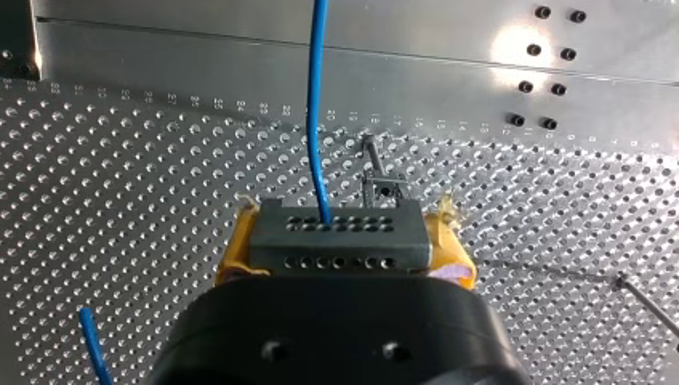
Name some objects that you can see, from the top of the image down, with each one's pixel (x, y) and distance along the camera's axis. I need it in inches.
black screw: [567, 53], 16.1 in
black screw: [558, 89], 16.5 in
black screw: [514, 119], 17.0 in
black metal rod: [369, 143], 17.1 in
black metal rod: [663, 316], 17.3 in

